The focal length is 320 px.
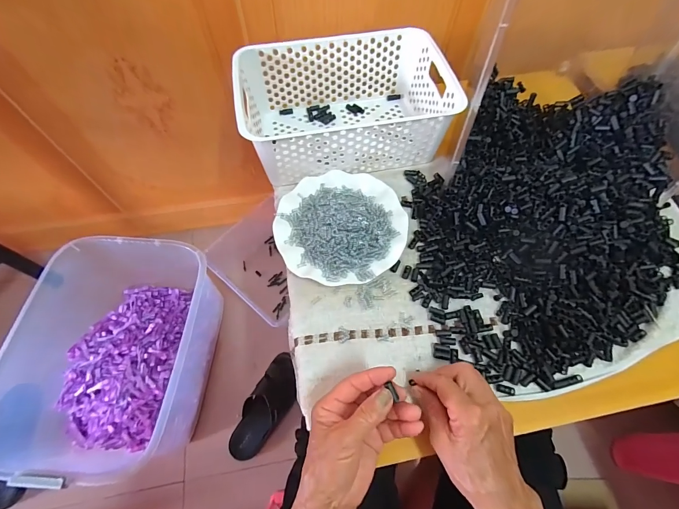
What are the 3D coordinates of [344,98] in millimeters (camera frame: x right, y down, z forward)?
(9, -285, 587)

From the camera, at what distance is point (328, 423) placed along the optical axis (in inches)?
12.34

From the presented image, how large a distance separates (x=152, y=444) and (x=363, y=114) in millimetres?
690

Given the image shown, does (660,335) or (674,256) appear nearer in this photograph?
(660,335)

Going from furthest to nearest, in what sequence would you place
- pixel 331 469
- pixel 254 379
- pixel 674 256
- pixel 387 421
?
pixel 254 379 > pixel 674 256 > pixel 387 421 > pixel 331 469

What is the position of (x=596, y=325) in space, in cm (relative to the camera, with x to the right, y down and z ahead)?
(31.3, 8.7, 39.2)

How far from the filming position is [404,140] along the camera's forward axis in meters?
0.464

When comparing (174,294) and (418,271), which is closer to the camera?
(418,271)

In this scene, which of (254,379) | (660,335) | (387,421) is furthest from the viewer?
(254,379)

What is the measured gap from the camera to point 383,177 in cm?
51.5

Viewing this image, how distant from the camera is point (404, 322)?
412 millimetres

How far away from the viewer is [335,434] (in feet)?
0.972

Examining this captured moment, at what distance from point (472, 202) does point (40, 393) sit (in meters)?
1.061

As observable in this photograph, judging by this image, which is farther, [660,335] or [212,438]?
[212,438]

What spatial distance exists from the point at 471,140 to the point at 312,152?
22.5 cm

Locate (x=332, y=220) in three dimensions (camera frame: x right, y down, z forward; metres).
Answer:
(-0.010, -0.046, 0.431)

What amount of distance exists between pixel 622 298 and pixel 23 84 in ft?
3.305

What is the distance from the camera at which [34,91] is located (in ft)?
1.946

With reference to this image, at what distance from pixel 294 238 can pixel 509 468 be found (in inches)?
13.56

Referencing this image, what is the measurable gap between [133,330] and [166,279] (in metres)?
0.191

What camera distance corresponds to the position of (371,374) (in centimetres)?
32.8

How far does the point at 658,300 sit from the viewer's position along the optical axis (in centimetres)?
41.6

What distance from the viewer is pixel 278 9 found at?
540 millimetres
